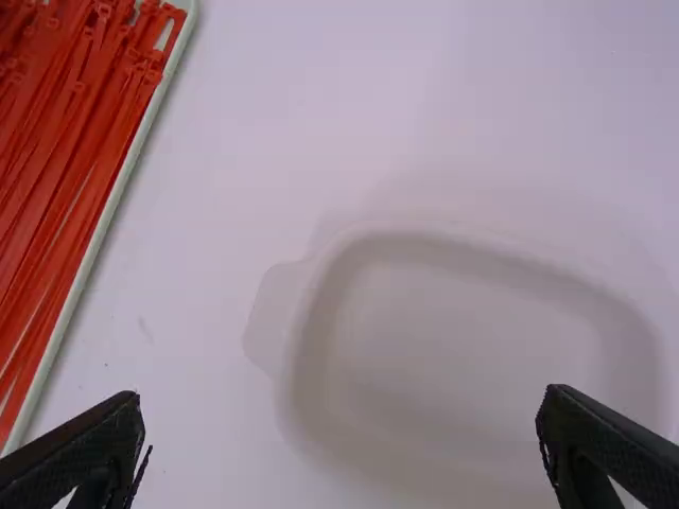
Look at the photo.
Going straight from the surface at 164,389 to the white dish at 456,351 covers 18.3 centimeters.
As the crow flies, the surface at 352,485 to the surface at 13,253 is 27.0 centimeters.
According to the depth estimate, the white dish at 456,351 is 24.9 centimeters from the camera.
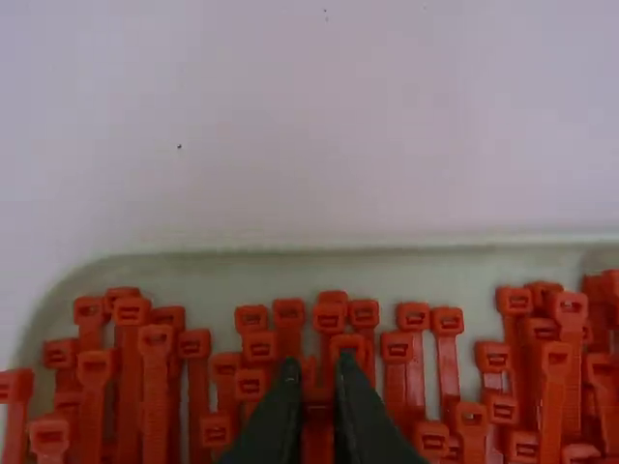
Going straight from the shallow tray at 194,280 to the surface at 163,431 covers 4.4 centimeters.
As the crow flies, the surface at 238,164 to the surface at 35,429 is 9.4 centimeters.
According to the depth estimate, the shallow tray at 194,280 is 12.1 centimeters from the camera.
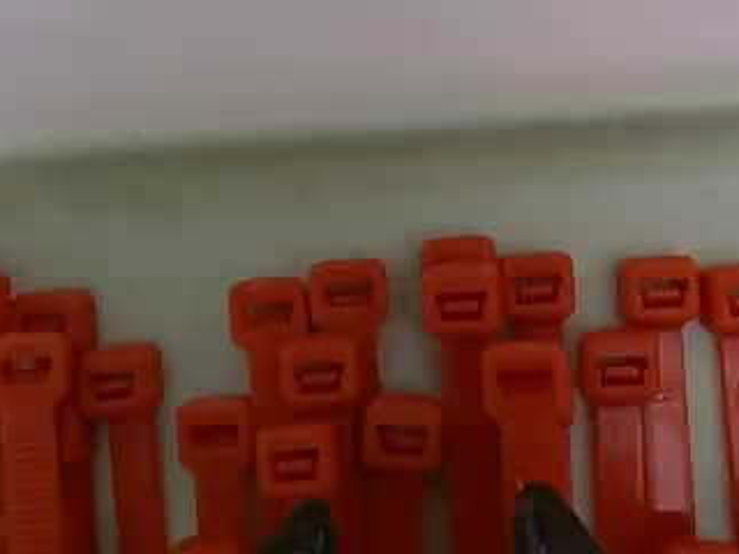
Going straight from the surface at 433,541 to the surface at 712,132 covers 6.1 centimeters.
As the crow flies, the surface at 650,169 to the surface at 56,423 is 7.9 centimeters.
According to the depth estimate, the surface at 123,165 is 11.8 centimeters from the camera.
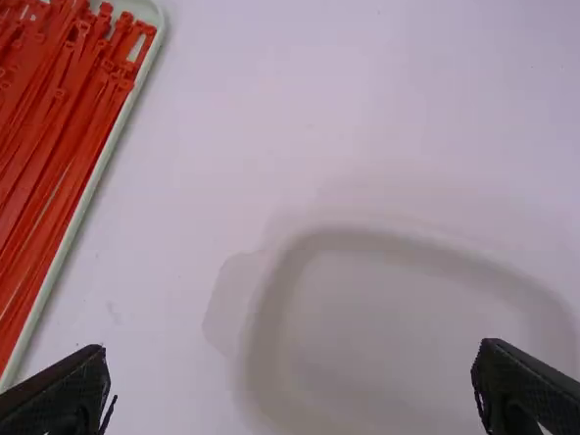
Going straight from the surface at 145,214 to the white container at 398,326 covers 19.8 centimeters.
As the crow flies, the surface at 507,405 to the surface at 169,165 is 27.0 centimeters.
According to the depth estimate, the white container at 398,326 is 25.1 centimeters from the camera.
